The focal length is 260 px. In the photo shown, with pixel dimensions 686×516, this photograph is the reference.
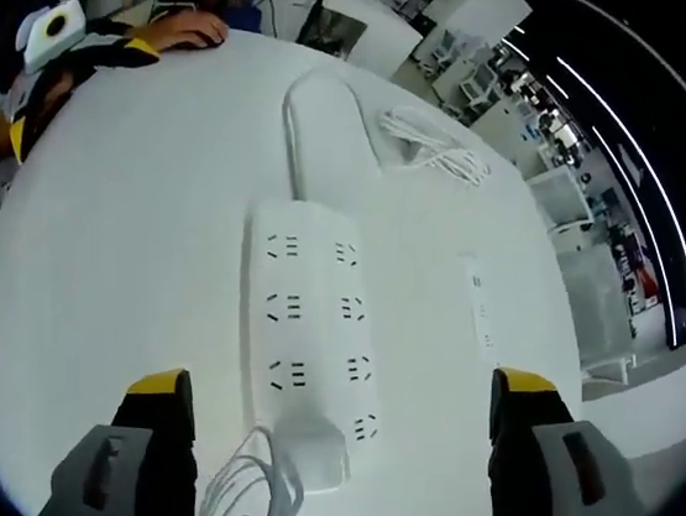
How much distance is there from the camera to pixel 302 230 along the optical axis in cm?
19.6

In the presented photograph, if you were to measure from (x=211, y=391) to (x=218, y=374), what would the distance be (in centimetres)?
1.4

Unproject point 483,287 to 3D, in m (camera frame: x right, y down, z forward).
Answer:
(0.204, 0.042, 0.339)

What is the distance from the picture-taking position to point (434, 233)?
32.7 centimetres

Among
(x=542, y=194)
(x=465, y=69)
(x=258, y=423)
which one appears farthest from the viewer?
(x=465, y=69)

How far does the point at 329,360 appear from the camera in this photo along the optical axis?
16.5 centimetres

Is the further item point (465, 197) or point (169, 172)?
point (465, 197)

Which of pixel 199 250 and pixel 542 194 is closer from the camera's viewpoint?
pixel 199 250

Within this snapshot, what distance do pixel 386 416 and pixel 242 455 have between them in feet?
0.410

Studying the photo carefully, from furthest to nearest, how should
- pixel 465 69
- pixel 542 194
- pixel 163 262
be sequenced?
1. pixel 465 69
2. pixel 542 194
3. pixel 163 262

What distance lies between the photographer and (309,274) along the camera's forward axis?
18.4 centimetres

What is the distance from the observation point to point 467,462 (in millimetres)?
210

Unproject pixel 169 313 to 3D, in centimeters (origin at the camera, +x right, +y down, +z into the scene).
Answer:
(-12.4, 3.9, 15.5)

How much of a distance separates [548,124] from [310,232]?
4.943m

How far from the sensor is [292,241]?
190 mm

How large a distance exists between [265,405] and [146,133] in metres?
0.277

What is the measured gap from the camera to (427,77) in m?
3.200

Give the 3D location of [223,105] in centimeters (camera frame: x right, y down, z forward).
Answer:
(-14.3, -18.2, 25.1)

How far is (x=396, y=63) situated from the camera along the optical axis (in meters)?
1.591

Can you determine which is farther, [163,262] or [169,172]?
[169,172]

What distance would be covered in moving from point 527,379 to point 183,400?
0.453 ft

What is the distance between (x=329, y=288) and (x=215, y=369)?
0.334ft

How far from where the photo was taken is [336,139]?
31.3cm
